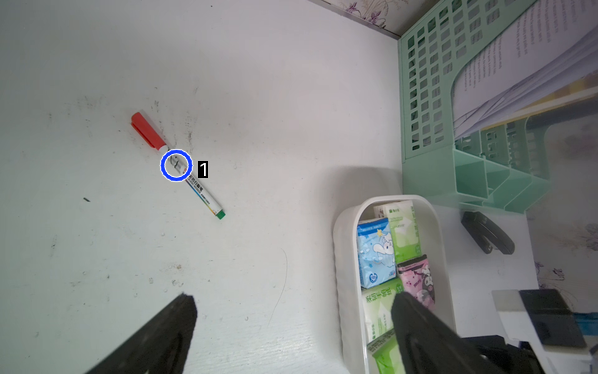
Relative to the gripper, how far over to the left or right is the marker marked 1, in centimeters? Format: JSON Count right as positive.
{"right_cm": -13.6}
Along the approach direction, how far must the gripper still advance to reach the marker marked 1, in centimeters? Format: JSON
{"result_cm": 16.2}
